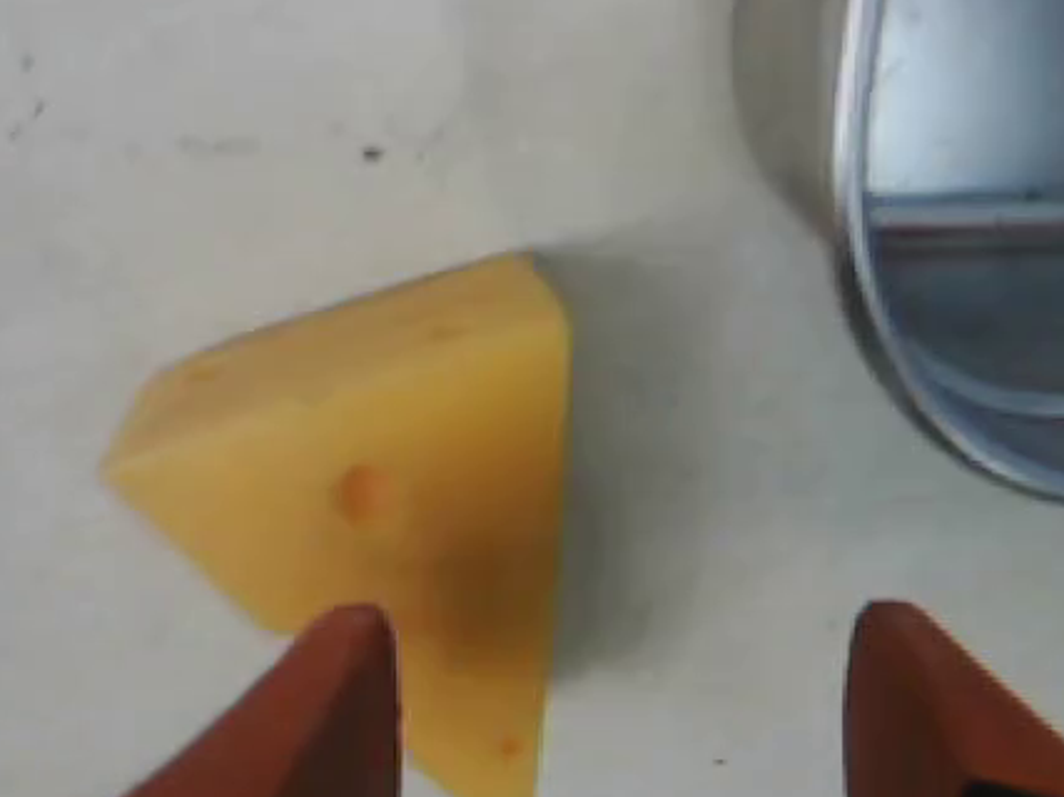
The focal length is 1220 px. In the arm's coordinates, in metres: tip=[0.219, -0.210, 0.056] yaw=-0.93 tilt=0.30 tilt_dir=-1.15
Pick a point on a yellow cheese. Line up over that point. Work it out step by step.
Yellow cheese: at (377, 491)
Where the gripper would land: (562, 566)
Offset right in the image ≈ -0.020 m
Offset up in the image ≈ 0.012 m
Image right, in the arm's axes = (cos(yaw), sin(yaw)) = (cos(-0.93), sin(-0.93)) = (0.598, -0.802)
Image up, in the arm's axes = (-sin(yaw), cos(yaw)) = (0.802, 0.598)
Move = offset right * image right + offset up * image up = -0.020 * (0.598, -0.802) + 0.012 * (0.802, 0.598) = (-0.002, 0.023) m
New position = tip + move = (0.219, -0.210) + (-0.002, 0.023) = (0.217, -0.187) m
Length of the move = sqrt((-0.002)^2 + 0.023^2) = 0.023 m
Lined up before the move (within 0.02 m)? 0.023 >= 0.02, so no
